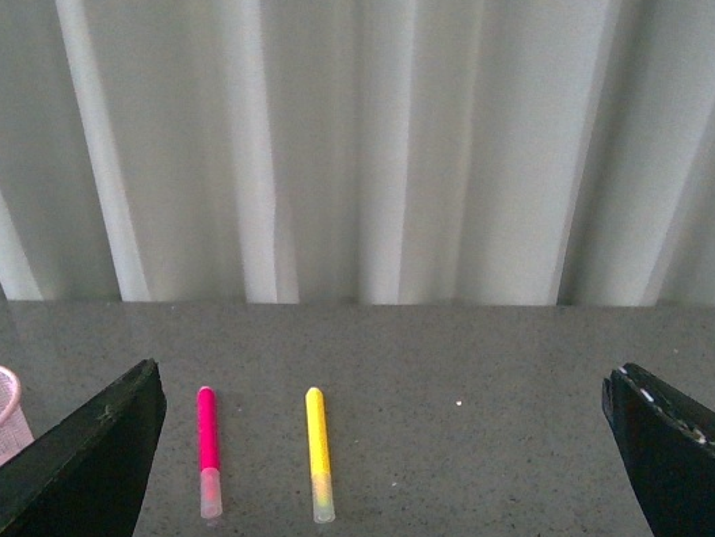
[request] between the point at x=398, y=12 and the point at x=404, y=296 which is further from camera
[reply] the point at x=404, y=296
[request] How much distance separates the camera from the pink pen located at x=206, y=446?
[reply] 44.1 cm
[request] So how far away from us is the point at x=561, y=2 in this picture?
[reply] 50.0 cm
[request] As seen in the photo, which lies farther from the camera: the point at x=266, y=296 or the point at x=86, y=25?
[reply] the point at x=266, y=296
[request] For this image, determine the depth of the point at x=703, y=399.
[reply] 52.9 cm
